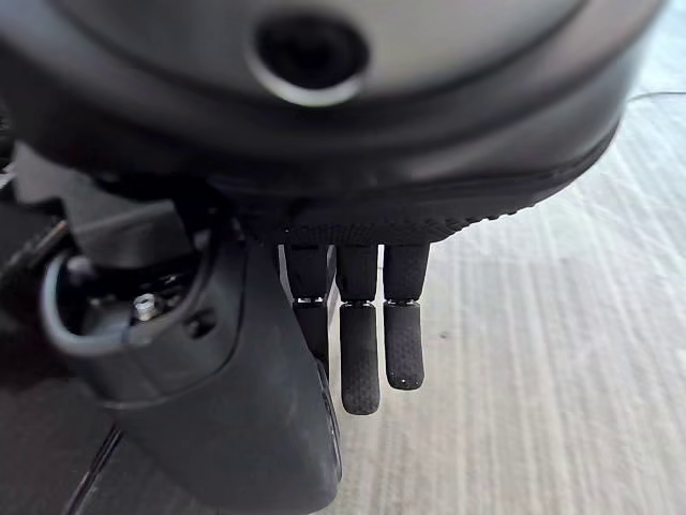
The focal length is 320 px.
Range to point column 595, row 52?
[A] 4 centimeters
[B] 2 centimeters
A
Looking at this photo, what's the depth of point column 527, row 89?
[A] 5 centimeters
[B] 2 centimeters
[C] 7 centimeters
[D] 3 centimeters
A
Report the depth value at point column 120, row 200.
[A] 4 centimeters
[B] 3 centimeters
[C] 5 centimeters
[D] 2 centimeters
C
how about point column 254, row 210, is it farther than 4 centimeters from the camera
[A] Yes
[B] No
A
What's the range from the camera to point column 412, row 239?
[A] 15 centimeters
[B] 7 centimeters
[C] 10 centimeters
C
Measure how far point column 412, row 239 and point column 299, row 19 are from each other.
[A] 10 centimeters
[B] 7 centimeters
B
